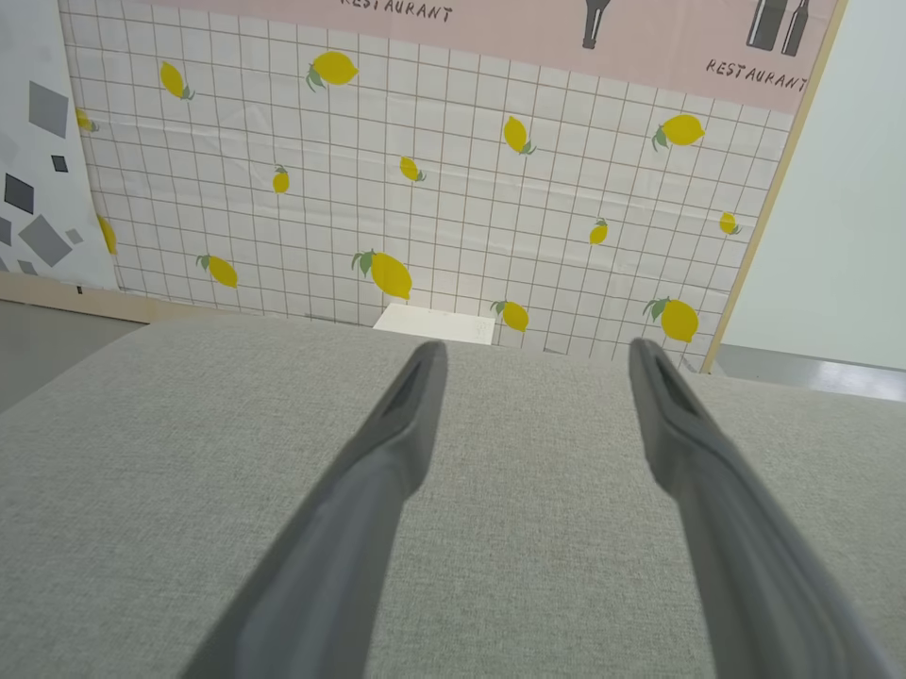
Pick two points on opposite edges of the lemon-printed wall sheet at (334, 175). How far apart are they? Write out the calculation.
Real size ≈ 123.3 cm
Opposite edges: (85, 140), (750, 236)
Apparent size = sqrt((750 - 85)^2 + (236 - 140)^2) = 672 px
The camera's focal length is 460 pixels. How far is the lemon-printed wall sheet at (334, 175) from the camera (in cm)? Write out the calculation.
Distance from the camera = focal length * real size / apparent size = 460 * 123.3 / 672 = 84.4 cm
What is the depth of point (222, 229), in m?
0.877
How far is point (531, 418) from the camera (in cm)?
32.8
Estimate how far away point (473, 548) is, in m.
0.228
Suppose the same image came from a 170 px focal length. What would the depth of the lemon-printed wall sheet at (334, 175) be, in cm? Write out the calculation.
Distance from the camera = focal length * real size / apparent size = 170 * 123.3 / 672 = 31.2 cm
